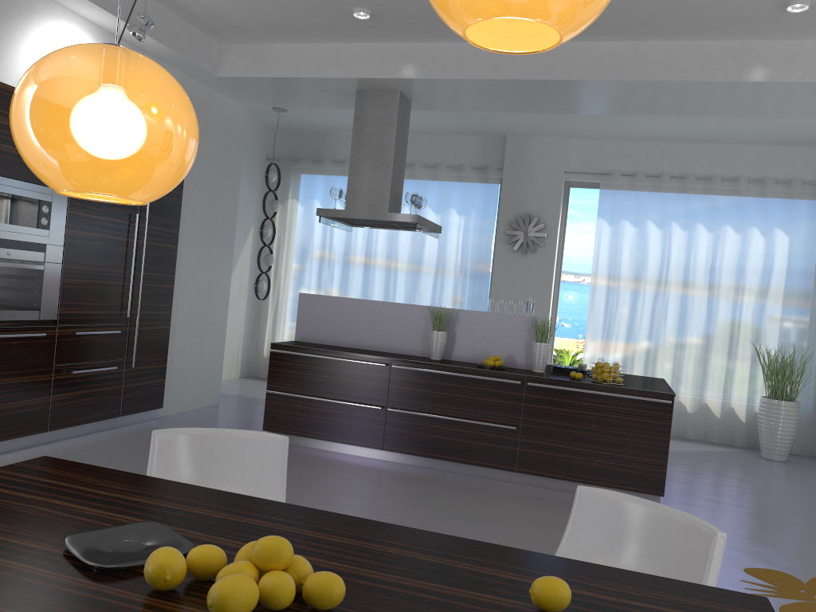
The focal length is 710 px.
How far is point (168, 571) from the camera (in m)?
1.321
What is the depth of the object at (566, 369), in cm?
607.8
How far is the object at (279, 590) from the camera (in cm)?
132.3
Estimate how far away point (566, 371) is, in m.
6.068
